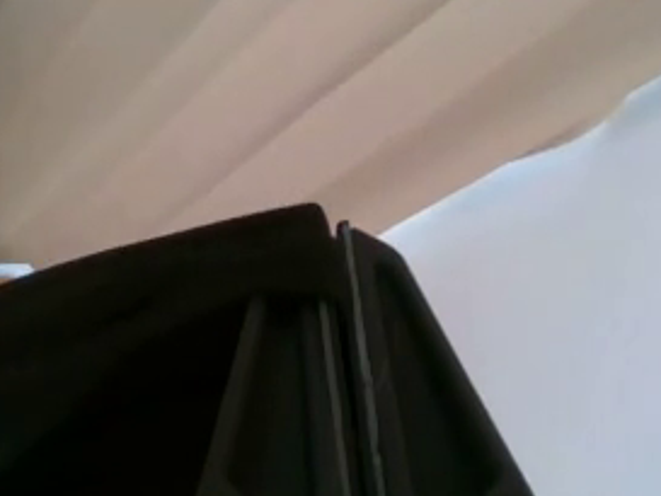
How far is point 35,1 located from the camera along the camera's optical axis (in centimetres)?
92.8

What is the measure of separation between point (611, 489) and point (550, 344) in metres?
0.173

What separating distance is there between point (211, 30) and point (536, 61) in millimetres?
379

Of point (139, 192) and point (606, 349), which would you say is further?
point (139, 192)

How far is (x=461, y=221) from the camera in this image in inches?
41.00

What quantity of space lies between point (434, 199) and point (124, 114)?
17.61 inches

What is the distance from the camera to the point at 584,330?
83.4 centimetres

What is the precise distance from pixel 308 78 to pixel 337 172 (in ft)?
0.583

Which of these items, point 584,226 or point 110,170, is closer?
point 584,226

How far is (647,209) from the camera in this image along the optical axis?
845 mm

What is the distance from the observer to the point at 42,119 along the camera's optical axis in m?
1.095

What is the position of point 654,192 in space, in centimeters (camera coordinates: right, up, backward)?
(33.9, 5.8, -85.0)

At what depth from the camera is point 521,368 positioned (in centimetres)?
86.7

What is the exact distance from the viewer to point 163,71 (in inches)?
39.54

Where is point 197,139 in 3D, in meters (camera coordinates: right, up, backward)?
(-0.187, 0.153, -1.101)

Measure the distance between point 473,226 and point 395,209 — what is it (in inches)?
7.59

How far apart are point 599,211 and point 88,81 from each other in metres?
0.655

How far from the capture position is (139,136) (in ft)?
3.634

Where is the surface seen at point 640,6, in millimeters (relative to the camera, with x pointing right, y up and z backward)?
(316, 248, -839)

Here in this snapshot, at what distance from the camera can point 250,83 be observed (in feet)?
3.298
